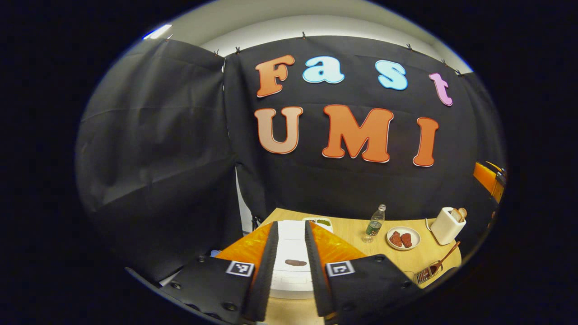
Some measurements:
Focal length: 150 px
From the lens, the point at column 354, row 83 is about 59.3 cm away.
Relative to the camera, the point at column 263, row 70 sits at a depth of 81.6 cm.
Going straight from the point at column 263, row 70 to the point at column 355, row 71 covers 62.7 cm.
Between the point at column 355, row 71 and the point at column 318, row 77, the one lying at greater depth is the point at column 318, row 77.
Out of the point at column 302, row 93 and the point at column 221, row 162, closest to the camera is the point at column 302, row 93.
The real-world distance between the point at column 221, row 162 and the point at column 302, row 93 is approximately 75.4 cm.
The range from the camera to the point at column 183, row 232 is 58.9 cm.
